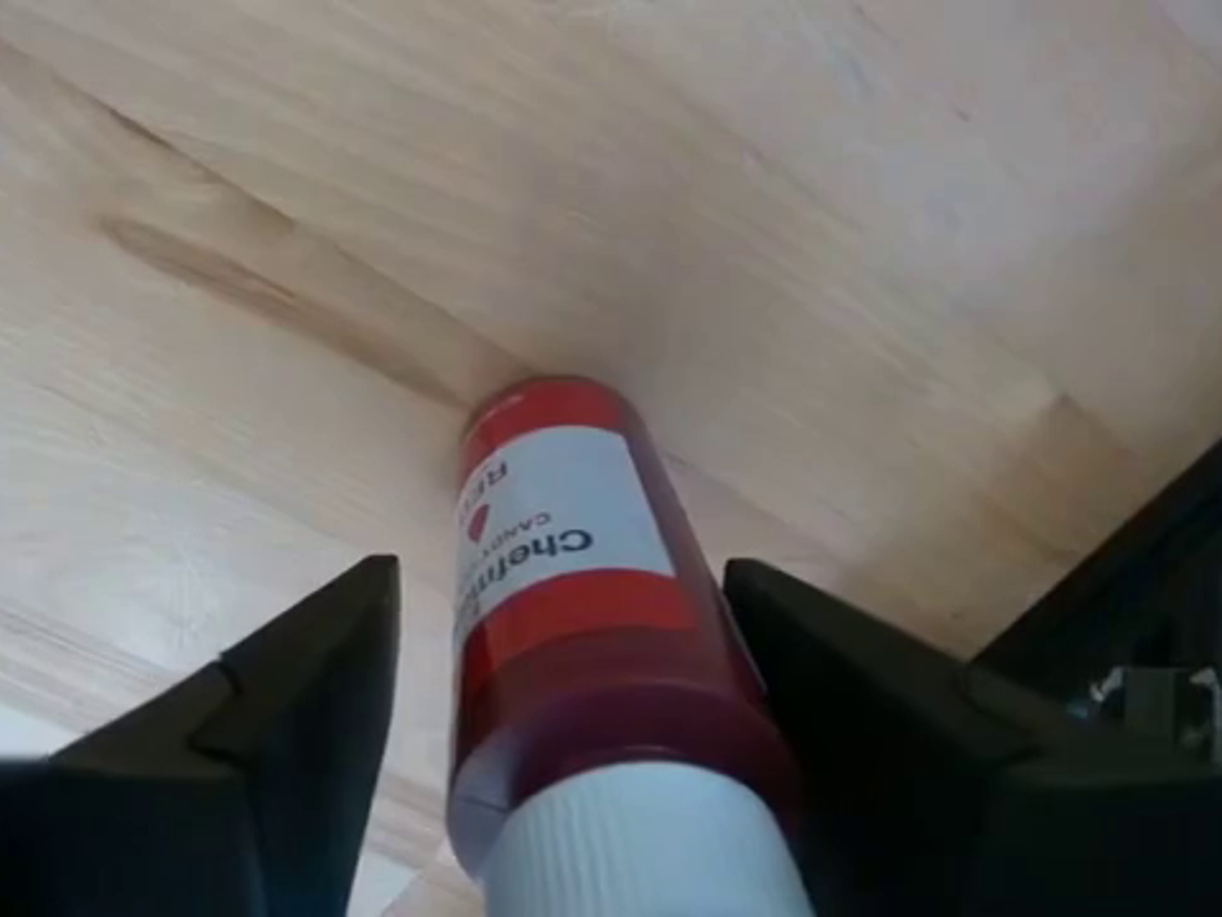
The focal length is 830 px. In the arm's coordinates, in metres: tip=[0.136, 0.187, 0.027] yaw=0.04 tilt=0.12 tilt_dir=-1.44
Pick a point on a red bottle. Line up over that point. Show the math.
Red bottle: pixel (579, 574)
Spot straight below the gripper: (550, 449)
Offset right in the picture ≈ -0.002 m
Offset up in the picture ≈ 0.018 m (measured in the arm's xy plane; from this camera angle, the point appears below the landing spot)
Picture right, in the arm's axes = (cos(yaw), sin(yaw)) = (cos(0.04), sin(0.04)) = (0.999, 0.040)
Picture up, in the arm's axes = (-sin(yaw), cos(yaw)) = (-0.040, 0.999)
Move = offset right * picture right + offset up * picture up = -0.002 * (0.999, 0.040) + 0.018 * (-0.040, 0.999) = (-0.003, 0.018) m
New position = tip + move = (0.136, 0.187) + (-0.003, 0.018) = (0.133, 0.205) m
Length of the move = sqrt((-0.003)^2 + 0.018^2) = 0.018 m
Lined up before moving (within 0.02 m)? 0.018 < 0.02, so yes
